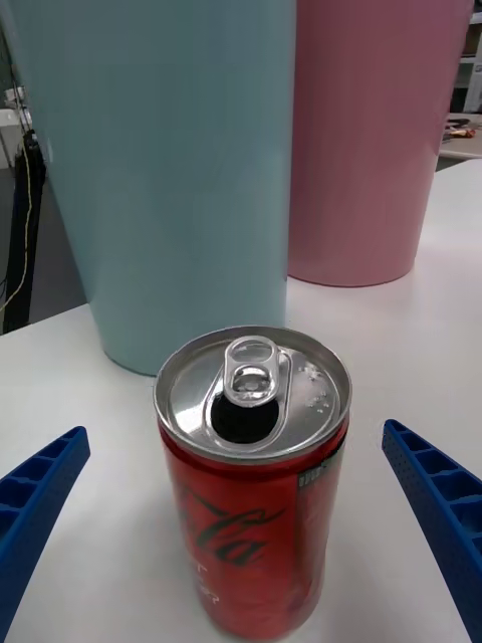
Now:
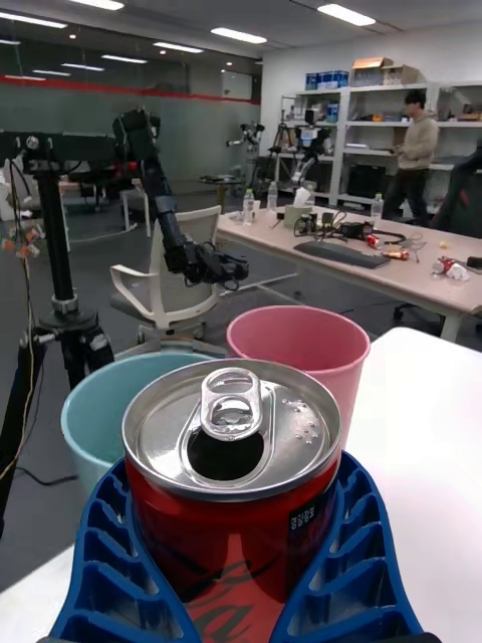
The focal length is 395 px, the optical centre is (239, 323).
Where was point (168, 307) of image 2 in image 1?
hidden
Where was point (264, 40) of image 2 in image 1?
out of view
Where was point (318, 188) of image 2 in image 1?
hidden
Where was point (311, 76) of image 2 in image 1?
out of view
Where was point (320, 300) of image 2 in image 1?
hidden
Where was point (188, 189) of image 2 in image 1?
hidden
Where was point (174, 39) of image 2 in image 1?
out of view
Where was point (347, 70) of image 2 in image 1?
out of view
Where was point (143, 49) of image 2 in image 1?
out of view
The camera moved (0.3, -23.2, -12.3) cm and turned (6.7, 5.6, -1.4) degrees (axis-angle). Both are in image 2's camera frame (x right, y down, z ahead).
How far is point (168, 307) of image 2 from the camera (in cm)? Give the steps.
Same point in image 1: hidden, so can't triangulate
Estimated depth ~ 203.2 cm
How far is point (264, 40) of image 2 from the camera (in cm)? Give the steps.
Same point in image 1: out of view, so can't triangulate
Estimated depth ~ 681.9 cm
